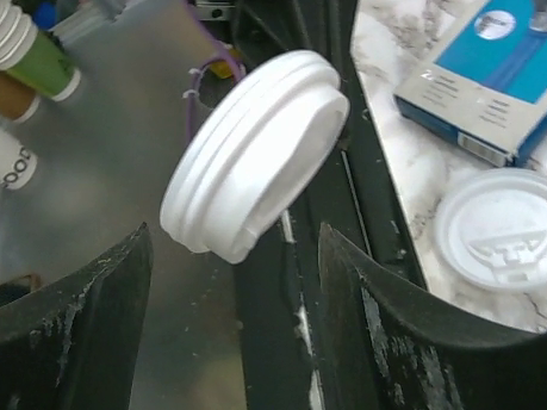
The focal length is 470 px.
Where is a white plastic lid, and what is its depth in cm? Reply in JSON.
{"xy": [269, 135], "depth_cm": 15.0}
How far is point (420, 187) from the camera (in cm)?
38.4
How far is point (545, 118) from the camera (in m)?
0.330
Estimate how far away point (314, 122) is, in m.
0.158
